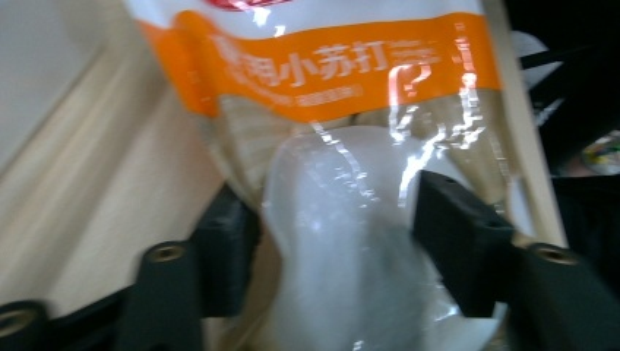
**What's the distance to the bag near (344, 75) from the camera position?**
11.8 centimeters

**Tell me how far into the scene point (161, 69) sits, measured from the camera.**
14.3 centimeters

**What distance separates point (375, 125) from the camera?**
11.8 centimeters

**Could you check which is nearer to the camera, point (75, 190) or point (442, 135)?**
point (75, 190)

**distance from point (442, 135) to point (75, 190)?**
14.1 centimeters

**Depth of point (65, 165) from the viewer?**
11.1 centimeters

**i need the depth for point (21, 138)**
11.0 centimeters

